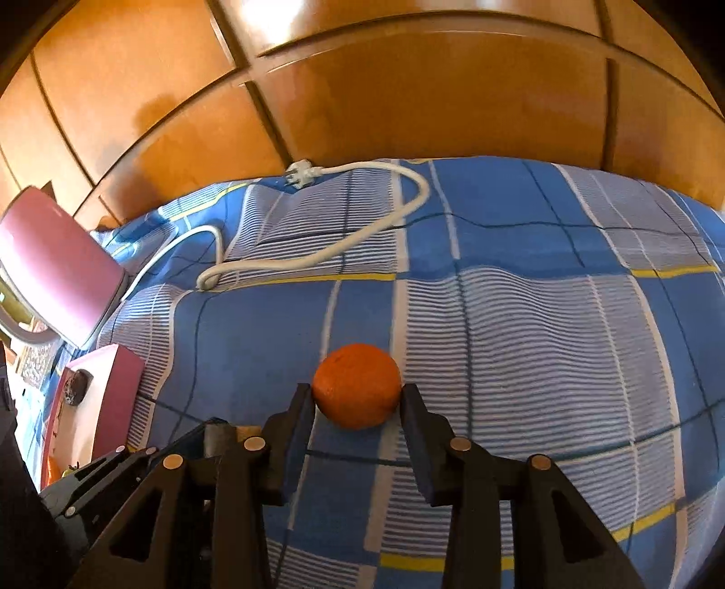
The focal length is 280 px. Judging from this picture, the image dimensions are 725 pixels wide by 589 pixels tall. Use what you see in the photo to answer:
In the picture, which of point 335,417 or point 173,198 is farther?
point 173,198

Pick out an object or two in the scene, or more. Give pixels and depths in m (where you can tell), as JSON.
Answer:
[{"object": "pink box", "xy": [120, 390]}, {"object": "wooden panelled wall", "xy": [408, 100], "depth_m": 0.211}, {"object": "orange", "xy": [357, 385], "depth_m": 0.109}]

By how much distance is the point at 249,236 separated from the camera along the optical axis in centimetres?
25.1

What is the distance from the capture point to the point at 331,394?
111mm

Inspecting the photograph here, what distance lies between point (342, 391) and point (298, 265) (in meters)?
0.081

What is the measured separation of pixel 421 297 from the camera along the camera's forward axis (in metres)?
0.157

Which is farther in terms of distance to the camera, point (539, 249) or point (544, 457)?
point (539, 249)

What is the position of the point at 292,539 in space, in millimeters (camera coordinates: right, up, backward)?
(-30, -107, -99)

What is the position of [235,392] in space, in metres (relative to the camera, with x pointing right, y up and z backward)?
(-0.072, -0.046, -0.152)

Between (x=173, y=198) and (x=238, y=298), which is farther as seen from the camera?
(x=173, y=198)

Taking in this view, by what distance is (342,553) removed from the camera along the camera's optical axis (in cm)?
9.1

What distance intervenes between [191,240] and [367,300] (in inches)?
10.20

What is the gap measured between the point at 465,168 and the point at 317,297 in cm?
18.0

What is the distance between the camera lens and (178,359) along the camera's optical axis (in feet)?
0.593

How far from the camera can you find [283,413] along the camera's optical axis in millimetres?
96

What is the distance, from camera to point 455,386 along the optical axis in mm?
126

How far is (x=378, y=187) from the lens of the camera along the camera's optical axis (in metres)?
0.218

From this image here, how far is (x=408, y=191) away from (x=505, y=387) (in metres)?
0.165
